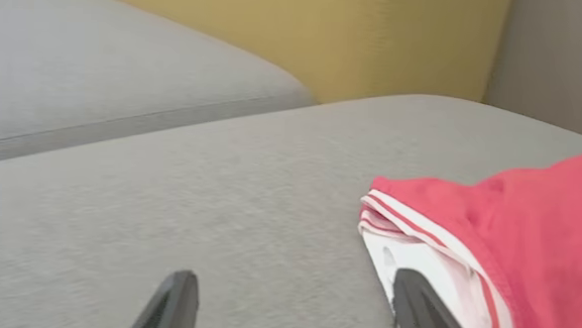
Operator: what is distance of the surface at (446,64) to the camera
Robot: 79 cm
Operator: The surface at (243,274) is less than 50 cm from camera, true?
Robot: yes
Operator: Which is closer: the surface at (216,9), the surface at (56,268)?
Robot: the surface at (56,268)
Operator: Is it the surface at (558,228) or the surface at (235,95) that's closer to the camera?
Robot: the surface at (558,228)
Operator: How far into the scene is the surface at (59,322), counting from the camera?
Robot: 18 cm
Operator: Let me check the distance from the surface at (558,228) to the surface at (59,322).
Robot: 20 cm
